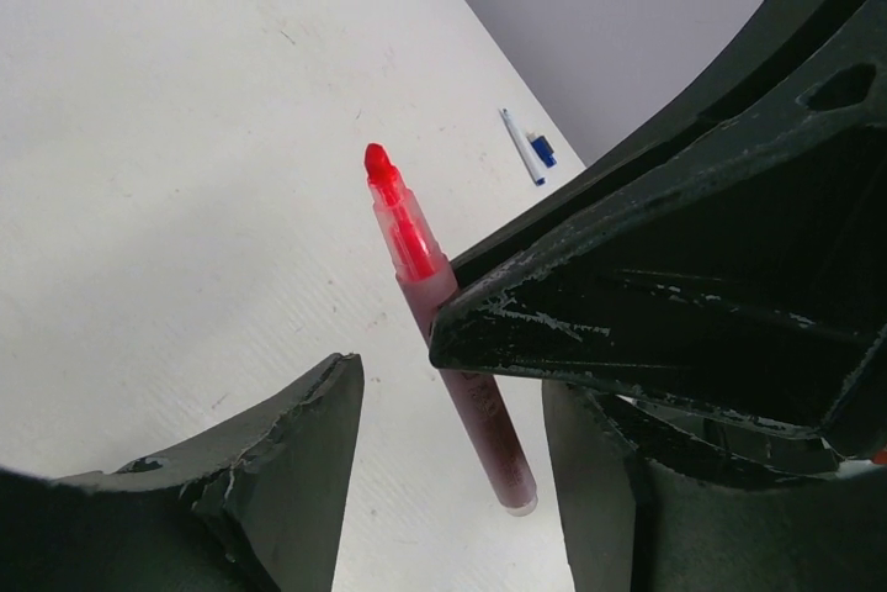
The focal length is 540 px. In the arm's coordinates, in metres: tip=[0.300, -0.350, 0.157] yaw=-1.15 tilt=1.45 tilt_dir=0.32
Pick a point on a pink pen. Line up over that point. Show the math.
Pink pen: pixel (428, 284)
Going straight down, the gripper lands at: (450, 366)
Offset right in the image ≈ -0.034 m
Offset up in the image ≈ -0.003 m
Image right, in the arm's axes = (cos(yaw), sin(yaw)) = (cos(-1.15), sin(-1.15)) = (0.408, -0.913)
Image up, in the arm's axes = (-sin(yaw), cos(yaw)) = (0.913, 0.408)
Move = offset right × image right + offset up × image up = -0.034 × (0.408, -0.913) + (-0.003) × (0.913, 0.408) = (-0.017, 0.030) m
New position = tip + move = (0.300, -0.350) + (-0.017, 0.030) = (0.283, -0.320) m
Distance to move = √((-0.017)² + 0.030²) = 0.034 m
Lined up already (within 0.02 m)? 0.034 ≥ 0.02, so no
